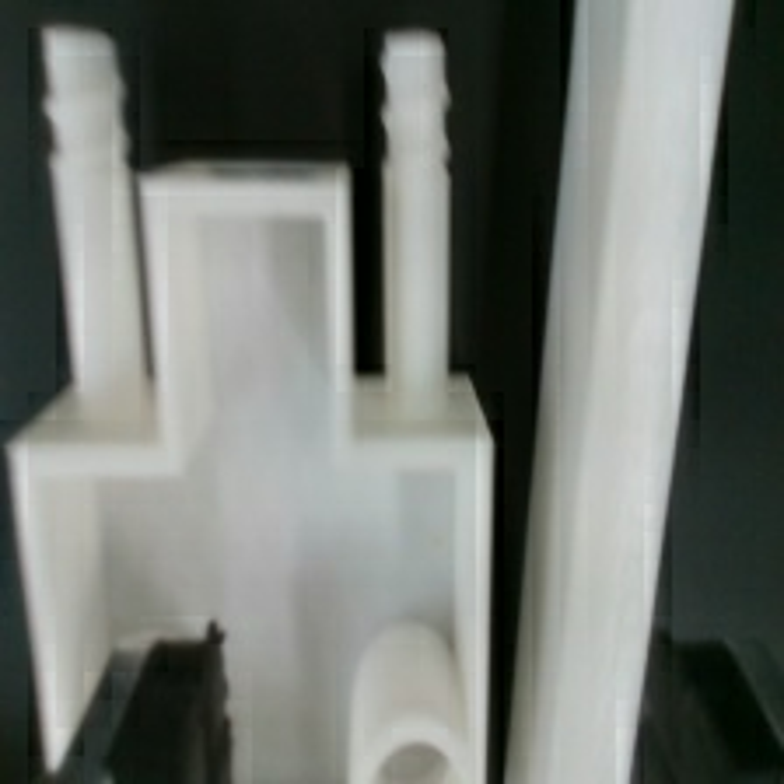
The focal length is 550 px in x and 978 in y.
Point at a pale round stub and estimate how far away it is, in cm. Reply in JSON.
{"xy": [414, 719], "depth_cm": 13.5}
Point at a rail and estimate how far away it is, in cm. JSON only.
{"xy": [631, 351], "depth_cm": 11.7}
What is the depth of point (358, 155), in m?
0.14
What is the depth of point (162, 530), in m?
0.15
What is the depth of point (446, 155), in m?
0.14
